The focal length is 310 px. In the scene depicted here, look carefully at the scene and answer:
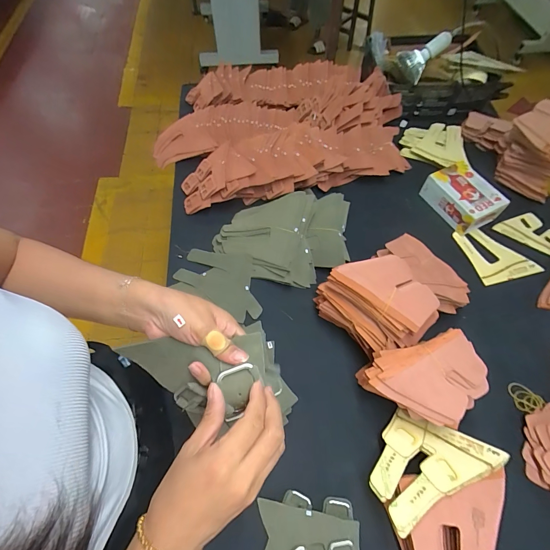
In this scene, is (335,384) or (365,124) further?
(365,124)

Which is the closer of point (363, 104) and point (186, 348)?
point (186, 348)

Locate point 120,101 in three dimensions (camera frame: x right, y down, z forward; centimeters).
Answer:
(-105.4, -118.5, 210.8)

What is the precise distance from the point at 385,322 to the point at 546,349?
37.9 centimetres

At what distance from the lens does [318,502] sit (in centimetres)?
50.6

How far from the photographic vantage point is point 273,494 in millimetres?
510

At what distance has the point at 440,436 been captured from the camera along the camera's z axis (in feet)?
1.683

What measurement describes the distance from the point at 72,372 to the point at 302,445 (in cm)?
44.4

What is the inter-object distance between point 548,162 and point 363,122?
0.445 meters

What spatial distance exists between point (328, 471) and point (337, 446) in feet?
0.138

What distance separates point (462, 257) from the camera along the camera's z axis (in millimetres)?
733

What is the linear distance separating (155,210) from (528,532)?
1700 mm

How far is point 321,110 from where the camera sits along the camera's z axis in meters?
0.888

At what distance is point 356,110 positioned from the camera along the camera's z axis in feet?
2.800

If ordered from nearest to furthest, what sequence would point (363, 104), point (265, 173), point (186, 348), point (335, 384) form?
point (186, 348) < point (335, 384) < point (265, 173) < point (363, 104)

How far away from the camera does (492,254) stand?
2.411ft

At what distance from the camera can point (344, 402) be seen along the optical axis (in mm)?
588

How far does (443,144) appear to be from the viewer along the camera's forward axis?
2.848 ft

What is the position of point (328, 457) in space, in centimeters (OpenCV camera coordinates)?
(9.5, 32.2, 54.5)

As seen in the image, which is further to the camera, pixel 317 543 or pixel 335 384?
pixel 335 384

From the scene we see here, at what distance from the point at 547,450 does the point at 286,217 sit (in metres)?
0.626

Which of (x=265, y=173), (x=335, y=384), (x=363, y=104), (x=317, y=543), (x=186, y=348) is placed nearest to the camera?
(x=186, y=348)

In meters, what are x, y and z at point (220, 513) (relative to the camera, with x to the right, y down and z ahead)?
(-0.041, 0.177, 0.229)
